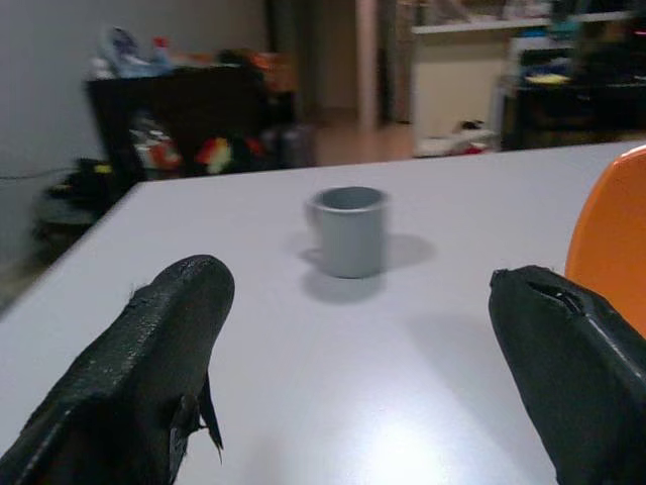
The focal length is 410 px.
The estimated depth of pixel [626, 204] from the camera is 185 millimeters.
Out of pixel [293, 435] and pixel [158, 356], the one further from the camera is pixel [293, 435].
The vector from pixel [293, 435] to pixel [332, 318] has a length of 123 millimeters.
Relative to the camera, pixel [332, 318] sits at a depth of 363 millimeters.
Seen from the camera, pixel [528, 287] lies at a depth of 85 millimeters.
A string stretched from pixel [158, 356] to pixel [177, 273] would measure 22 millimeters.
